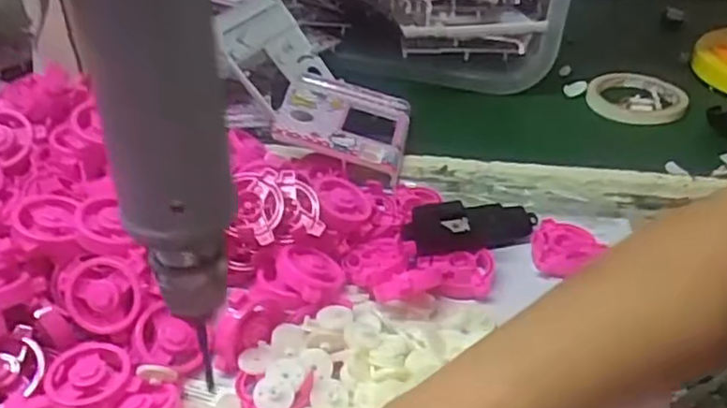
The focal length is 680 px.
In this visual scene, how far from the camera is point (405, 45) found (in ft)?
2.531

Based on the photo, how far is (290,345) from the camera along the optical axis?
42.3 centimetres

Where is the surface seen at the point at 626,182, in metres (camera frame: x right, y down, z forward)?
(0.222, -0.019, 0.573)

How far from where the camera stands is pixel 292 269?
461 millimetres

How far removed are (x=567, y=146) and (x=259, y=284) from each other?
0.391 metres

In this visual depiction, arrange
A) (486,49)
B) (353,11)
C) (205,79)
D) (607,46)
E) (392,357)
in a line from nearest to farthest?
(205,79) < (392,357) < (486,49) < (353,11) < (607,46)

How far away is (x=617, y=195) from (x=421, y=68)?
306 mm

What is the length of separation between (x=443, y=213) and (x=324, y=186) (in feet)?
0.312

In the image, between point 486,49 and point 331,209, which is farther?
point 486,49

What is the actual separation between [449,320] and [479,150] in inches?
11.54

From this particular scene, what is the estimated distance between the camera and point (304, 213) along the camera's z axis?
0.491 meters

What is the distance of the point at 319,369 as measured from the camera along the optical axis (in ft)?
1.371

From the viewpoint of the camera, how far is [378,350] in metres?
0.424

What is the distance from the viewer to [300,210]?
49.4 centimetres

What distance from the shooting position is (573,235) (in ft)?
1.697

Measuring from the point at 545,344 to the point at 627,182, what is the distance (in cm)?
32.0

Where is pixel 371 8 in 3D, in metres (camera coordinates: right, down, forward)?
(0.010, -0.244, 0.857)

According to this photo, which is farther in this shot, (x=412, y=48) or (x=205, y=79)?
(x=412, y=48)

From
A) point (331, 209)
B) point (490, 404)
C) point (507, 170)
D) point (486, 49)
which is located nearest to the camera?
point (490, 404)

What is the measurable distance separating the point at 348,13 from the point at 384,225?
1.339ft

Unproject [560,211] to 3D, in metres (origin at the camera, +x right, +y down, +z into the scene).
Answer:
(0.160, 0.006, 0.552)

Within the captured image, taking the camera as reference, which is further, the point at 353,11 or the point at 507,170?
the point at 353,11

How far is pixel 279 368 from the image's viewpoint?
40.9cm
